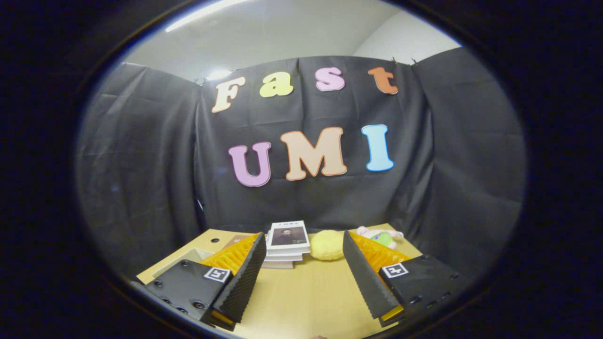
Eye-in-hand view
Find the distance between the round yellow soft toy at <327, 245> and the camera. Tell me briefly.
Answer:
Its depth is about 54.6 centimetres.
Find the distance between pixel <271, 66> and the camera. Tell me briefly.
Answer:
Its depth is about 85.2 centimetres.
Find the distance between pixel <422, 231> and the camera. Tell me briefly.
Answer:
Its depth is about 77.2 centimetres.
Find the distance between pixel <267, 202> and the camera. Tell me briefly.
Answer:
Its depth is about 100.2 centimetres.
Find the distance between pixel <310, 283> and the camera. Tell me briefly.
Answer:
Its depth is about 42.1 centimetres.
